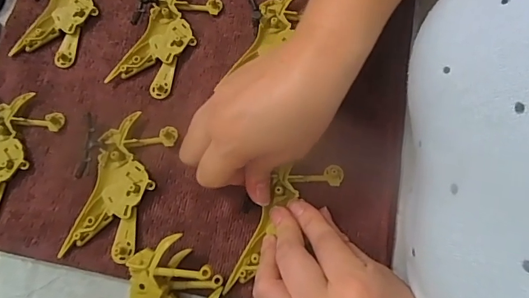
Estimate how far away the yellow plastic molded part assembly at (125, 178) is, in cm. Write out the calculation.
Endpoints: (175, 128), (58, 258)
Real size ≈ 12.6 cm
Size in pixels = √((175 - 58)² + (258 - 128)²) = 175 px
Focal length ≈ 420 px
Depth = focal length × real size / size in pixels = 420 × 12.6 / 175 = 30.2 cm
